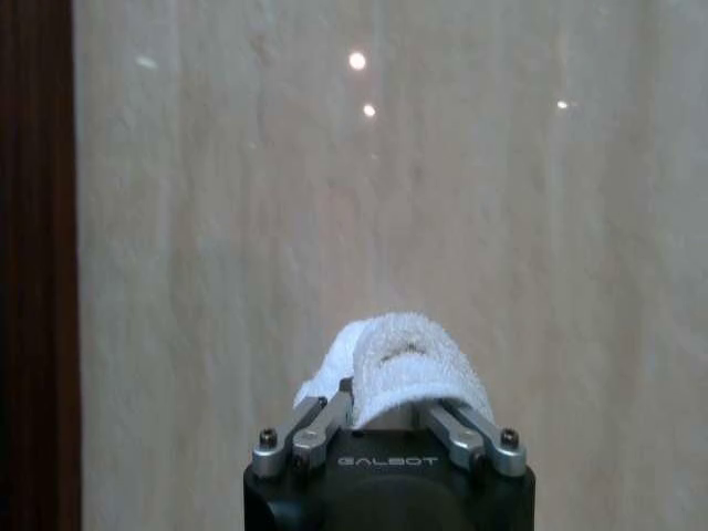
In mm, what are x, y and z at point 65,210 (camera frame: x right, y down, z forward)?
(-228, -33, 276)

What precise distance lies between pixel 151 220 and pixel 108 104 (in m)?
0.077

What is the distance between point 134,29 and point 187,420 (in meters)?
0.229

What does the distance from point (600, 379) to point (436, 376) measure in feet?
0.482

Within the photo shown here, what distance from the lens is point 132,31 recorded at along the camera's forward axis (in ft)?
0.899

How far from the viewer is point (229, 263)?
0.266 meters

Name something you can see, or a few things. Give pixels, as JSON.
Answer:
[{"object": "towel", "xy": [394, 358]}]

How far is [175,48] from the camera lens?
10.64 inches

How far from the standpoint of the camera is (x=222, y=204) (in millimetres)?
266

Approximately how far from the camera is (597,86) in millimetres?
242

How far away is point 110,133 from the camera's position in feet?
0.903

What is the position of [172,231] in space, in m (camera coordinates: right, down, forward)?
(-0.141, -0.021, 0.270)

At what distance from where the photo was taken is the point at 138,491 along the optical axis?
0.274 meters

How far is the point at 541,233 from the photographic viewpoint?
24.4cm

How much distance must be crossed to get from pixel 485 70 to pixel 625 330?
0.163 m
